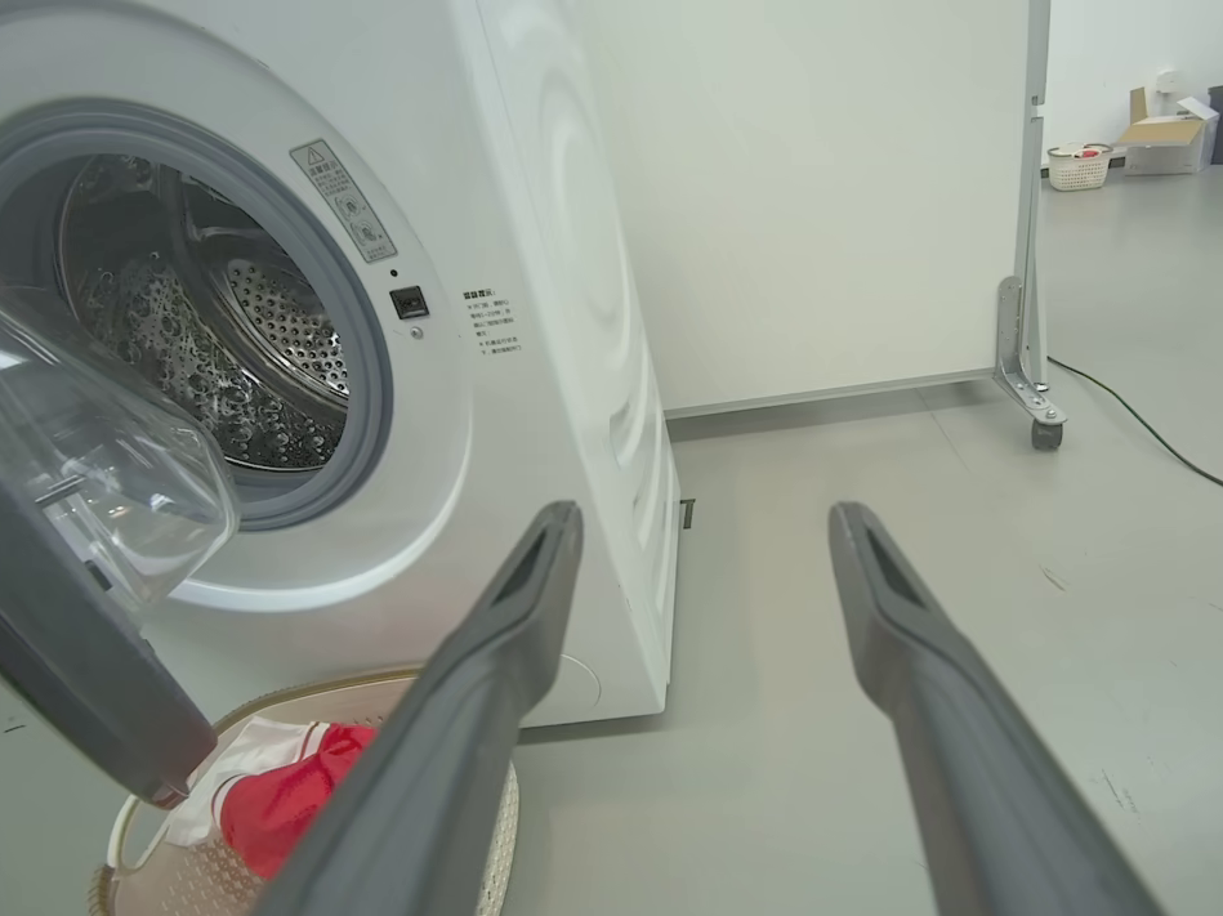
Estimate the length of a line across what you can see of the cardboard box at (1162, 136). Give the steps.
Real span ≈ 31.6 cm
Endpoints: (1128, 130), (1213, 146)
Span in the image = √((1213 − 1128)² + (146 − 130)²) = 86 px
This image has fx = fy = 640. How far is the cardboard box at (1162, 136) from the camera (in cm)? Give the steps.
Distance from the camera = focal length × real span ÷ span in the image = 640 × 31.6 ÷ 86 = 235.2 cm
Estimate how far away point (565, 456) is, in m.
0.48
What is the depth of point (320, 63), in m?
0.35
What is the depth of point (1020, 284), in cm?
103.1
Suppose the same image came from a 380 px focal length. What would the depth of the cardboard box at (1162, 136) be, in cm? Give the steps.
Distance from the camera = focal length × real span ÷ span in the image = 380 × 31.6 ÷ 86 = 139.6 cm
